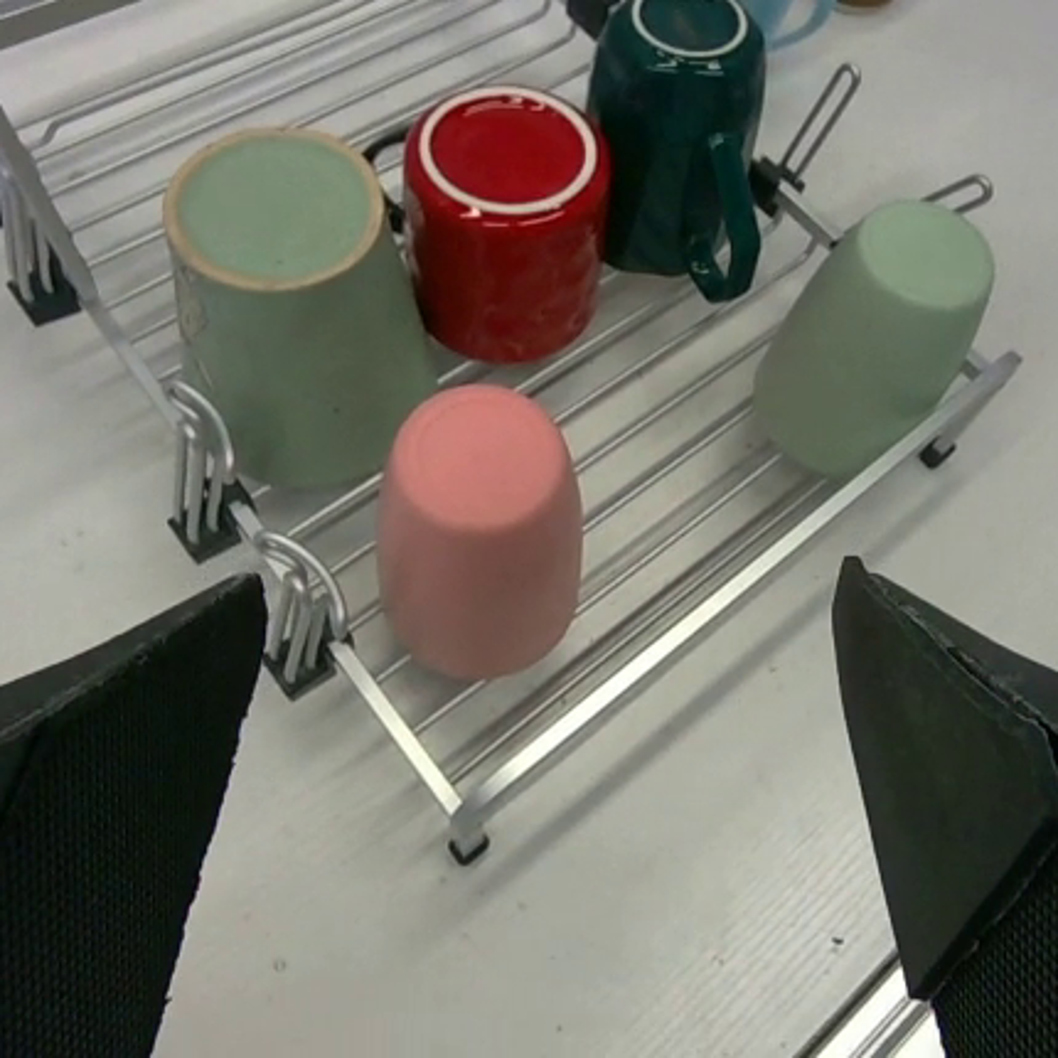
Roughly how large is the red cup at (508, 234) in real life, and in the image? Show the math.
True size ≈ 11.4 cm
Opposite edges: (508, 87), (508, 362)
Size in the image = 362 - 87 = 275 px
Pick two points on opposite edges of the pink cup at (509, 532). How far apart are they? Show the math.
True size ≈ 6.5 cm
Opposite edges: (380, 532), (581, 532)
Size in the image = 581 - 380 = 201 px
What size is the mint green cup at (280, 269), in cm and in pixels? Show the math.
True size ≈ 13.5 cm
Opposite edges: (241, 134), (341, 482)
Size in the image = √((341 - 241)² + (482 - 134)²) = 362 px
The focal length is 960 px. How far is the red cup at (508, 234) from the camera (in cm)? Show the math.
Depth = focal length × true size / size in the image = 960 × 11.4 / 275 = 39.8 cm
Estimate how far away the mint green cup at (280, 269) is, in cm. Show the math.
Depth = focal length × true size / size in the image = 960 × 13.5 / 362 = 35.8 cm
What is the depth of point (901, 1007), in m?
0.370
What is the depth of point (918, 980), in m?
0.111
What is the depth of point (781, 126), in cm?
58.1
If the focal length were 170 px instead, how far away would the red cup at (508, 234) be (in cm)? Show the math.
Depth = focal length × true size / size in the image = 170 × 11.4 / 275 = 7.0 cm
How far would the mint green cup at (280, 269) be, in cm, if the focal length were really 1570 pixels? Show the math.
Depth = focal length × true size / size in the image = 1570 × 13.5 / 362 = 58.5 cm
